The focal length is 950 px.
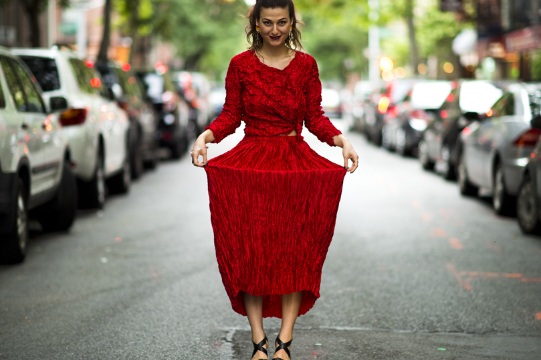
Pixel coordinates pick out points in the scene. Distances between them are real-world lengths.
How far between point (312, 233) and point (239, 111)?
2.44 feet

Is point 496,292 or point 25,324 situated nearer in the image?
point 25,324

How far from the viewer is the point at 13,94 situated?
8.30 m

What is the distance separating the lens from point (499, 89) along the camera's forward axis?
15.5 metres

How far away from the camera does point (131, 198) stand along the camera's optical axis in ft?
43.7

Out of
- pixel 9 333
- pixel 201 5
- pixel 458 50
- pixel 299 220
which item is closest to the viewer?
pixel 299 220

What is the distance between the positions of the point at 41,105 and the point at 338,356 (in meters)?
5.10

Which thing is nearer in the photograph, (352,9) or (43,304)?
(43,304)

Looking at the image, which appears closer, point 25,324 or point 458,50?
point 25,324

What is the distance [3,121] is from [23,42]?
27.6 meters

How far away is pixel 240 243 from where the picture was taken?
189 inches

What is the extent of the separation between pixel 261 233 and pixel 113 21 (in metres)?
49.9

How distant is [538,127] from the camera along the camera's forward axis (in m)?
9.24

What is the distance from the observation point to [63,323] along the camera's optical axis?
5.98 metres

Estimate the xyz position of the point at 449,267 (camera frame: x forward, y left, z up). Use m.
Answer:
(8.05, -1.51, -0.74)

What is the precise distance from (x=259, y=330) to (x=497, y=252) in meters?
4.52

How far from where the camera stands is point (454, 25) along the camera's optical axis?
4060 centimetres

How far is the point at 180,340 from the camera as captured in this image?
554cm

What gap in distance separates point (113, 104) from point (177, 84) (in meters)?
12.4

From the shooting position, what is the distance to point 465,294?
6942 millimetres

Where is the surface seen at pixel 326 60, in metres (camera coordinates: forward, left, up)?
(74.55, -4.35, 9.35)

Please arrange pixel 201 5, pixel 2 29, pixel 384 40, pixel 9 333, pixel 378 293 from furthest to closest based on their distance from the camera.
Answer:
pixel 384 40 > pixel 201 5 > pixel 2 29 > pixel 378 293 > pixel 9 333

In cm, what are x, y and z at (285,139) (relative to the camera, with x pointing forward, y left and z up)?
(485, -8, 21)
